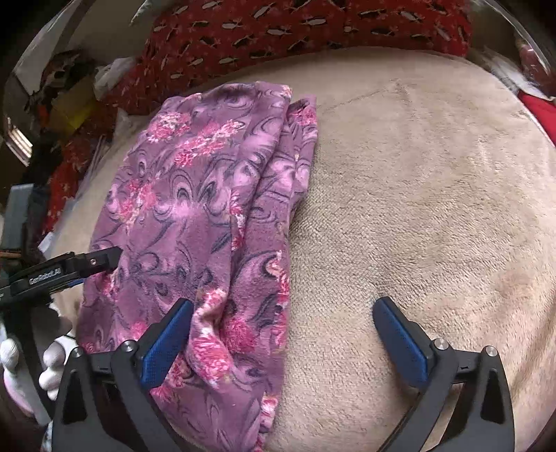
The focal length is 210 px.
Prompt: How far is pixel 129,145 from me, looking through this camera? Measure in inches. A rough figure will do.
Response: 14 in

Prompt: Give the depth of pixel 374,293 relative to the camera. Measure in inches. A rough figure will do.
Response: 4 in

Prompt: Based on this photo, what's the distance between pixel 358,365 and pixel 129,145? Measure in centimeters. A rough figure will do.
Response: 55 cm

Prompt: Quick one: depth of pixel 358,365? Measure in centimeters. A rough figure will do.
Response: 9 cm

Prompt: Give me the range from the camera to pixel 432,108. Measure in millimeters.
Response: 141 mm

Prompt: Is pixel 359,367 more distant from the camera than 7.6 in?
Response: no

